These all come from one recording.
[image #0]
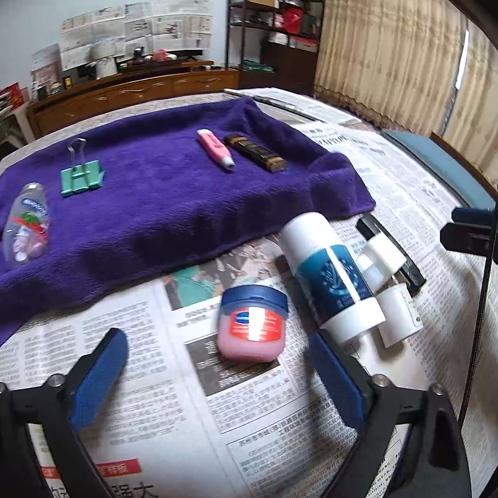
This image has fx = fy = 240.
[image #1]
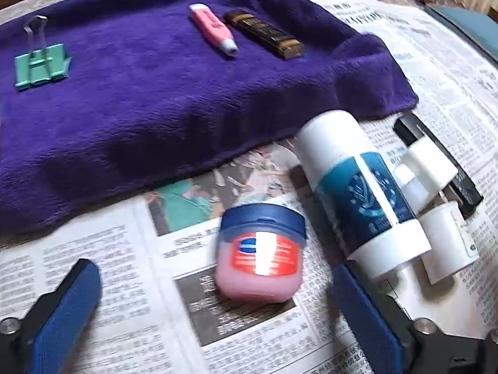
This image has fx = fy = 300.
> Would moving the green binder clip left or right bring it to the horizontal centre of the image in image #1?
right
